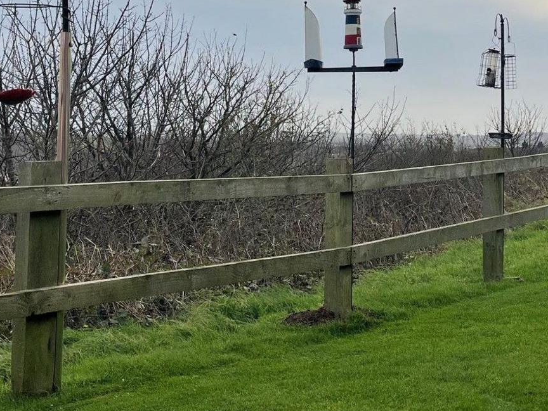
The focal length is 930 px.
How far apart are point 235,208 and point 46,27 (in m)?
2.99

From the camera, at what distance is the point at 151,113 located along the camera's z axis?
450 inches

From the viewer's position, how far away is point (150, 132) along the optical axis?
11.4 metres

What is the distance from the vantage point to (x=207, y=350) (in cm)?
522

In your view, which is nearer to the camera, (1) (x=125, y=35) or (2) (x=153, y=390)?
(2) (x=153, y=390)

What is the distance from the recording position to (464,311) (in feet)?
19.5

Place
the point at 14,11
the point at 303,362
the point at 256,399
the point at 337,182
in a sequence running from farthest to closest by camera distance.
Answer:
the point at 14,11 → the point at 337,182 → the point at 303,362 → the point at 256,399

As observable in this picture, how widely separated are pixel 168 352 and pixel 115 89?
652 cm

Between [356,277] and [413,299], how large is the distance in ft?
9.38

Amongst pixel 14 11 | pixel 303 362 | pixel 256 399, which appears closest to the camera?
pixel 256 399

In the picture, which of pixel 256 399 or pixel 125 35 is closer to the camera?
pixel 256 399

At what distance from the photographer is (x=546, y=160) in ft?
26.5

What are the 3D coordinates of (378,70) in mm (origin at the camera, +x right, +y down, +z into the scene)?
(1074, -1385, 9465)

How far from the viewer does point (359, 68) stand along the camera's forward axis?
31.3ft

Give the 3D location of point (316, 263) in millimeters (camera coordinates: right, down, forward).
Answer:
(258, 353, 5647)

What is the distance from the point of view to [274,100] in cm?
1233

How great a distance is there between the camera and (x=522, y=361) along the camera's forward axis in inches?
159

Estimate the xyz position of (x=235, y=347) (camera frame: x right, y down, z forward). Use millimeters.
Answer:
(-209, 792, 5249)

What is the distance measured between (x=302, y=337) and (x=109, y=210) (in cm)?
555

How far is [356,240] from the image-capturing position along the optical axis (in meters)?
12.1

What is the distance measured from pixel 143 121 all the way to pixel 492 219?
211 inches

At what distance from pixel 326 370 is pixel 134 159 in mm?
6984

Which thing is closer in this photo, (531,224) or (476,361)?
(476,361)
